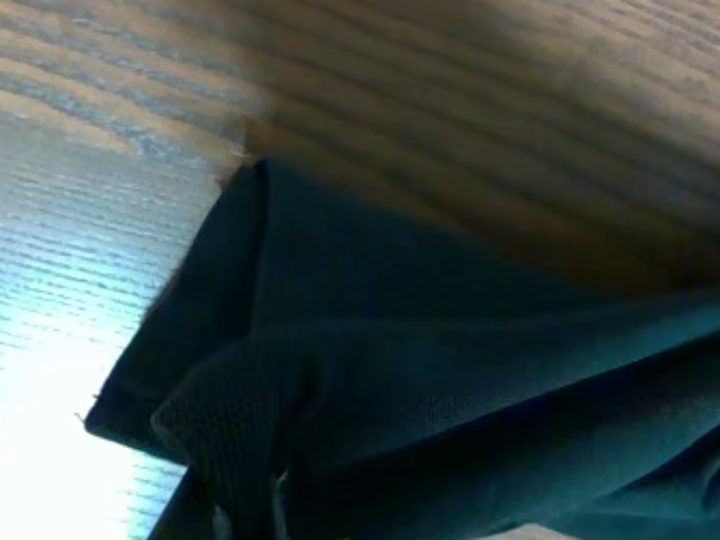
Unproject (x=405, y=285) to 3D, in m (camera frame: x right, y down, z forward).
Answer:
(0.016, 0.005, 0.268)

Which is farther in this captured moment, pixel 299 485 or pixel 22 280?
pixel 22 280

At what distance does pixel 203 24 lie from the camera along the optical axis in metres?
0.24

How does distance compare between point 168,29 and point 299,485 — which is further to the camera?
point 168,29

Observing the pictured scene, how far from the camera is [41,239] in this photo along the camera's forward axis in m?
0.24

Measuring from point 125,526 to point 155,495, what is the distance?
1.7cm

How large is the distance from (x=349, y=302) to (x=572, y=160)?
106mm

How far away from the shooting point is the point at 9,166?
0.761ft

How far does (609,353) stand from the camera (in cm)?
27.5

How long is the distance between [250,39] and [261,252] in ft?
0.25

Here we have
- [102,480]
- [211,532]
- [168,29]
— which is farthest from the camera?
[102,480]

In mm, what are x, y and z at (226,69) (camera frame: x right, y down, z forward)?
(-48, -72, 245)

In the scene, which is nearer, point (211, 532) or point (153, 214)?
point (211, 532)

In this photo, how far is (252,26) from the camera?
0.24 m

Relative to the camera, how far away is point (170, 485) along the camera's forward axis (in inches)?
10.80

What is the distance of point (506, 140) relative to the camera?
279 mm

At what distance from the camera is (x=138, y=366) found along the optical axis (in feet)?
0.84

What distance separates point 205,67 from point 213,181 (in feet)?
0.14

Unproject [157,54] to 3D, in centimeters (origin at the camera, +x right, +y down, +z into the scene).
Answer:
(-7.2, -7.6, 23.7)

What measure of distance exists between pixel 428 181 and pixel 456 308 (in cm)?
4.9

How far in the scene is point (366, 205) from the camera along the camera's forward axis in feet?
0.88

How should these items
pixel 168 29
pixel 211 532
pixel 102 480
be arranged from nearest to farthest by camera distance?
pixel 211 532 < pixel 168 29 < pixel 102 480
